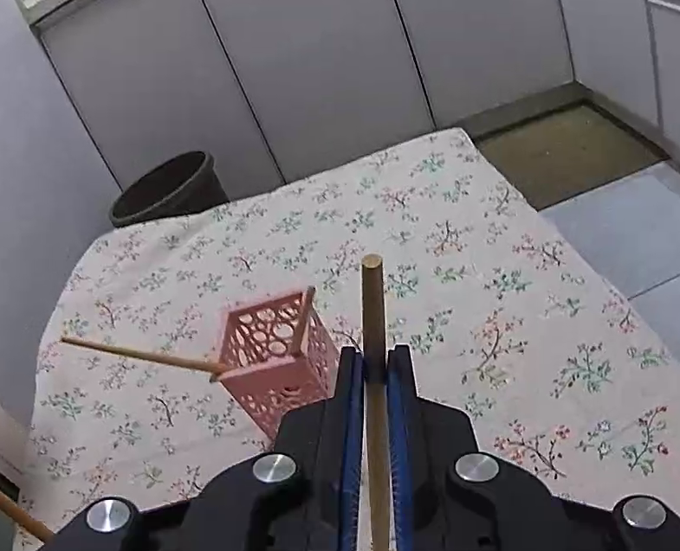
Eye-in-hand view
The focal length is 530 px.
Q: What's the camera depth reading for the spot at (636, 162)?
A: 1.02 m
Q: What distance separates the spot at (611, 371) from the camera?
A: 0.35 m
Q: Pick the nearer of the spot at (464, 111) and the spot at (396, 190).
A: The spot at (396, 190)
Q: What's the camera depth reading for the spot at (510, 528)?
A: 0.07 m
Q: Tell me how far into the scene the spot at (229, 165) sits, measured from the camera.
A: 1.26 m
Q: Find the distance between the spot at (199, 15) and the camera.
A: 1.04 m
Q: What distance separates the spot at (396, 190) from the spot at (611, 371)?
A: 0.37 m
